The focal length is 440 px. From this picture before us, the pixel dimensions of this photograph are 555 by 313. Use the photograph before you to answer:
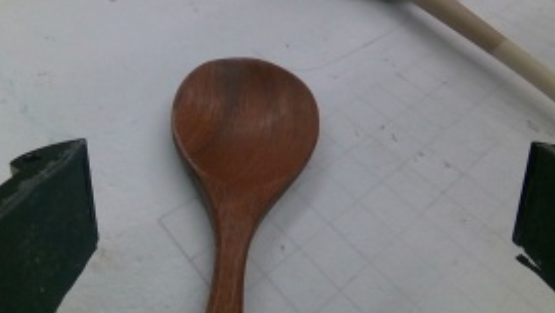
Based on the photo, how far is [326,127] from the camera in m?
0.241

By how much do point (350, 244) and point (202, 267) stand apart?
6.4 cm

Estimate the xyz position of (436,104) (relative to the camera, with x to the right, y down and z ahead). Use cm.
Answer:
(9.5, -3.1, 26.7)

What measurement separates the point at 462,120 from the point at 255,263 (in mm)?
155

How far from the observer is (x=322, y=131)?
0.783 feet

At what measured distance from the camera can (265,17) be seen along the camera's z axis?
305 millimetres

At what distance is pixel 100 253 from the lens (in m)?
0.175

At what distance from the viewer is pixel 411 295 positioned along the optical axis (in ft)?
0.602

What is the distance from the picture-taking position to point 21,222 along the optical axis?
0.067m

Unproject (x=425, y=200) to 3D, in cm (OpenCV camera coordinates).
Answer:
(7.2, 2.1, 21.8)

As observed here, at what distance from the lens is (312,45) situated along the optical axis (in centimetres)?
29.0

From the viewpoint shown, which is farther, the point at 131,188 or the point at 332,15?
the point at 332,15

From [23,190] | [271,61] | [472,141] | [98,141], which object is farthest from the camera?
[271,61]

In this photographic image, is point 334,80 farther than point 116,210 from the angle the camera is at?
Yes

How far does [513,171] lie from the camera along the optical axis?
23.9cm

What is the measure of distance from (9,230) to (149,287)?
11.3cm

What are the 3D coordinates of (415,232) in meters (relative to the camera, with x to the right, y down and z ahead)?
(0.062, 0.034, 0.204)

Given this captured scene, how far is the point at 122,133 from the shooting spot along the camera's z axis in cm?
21.8

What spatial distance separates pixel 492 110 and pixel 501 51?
0.040m

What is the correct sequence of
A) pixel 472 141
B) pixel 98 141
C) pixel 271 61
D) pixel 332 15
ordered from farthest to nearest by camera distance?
pixel 332 15 > pixel 271 61 > pixel 472 141 > pixel 98 141

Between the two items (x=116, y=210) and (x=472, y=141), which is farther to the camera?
(x=472, y=141)

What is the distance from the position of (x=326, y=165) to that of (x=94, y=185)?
0.110 meters

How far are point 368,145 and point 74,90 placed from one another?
0.161 meters
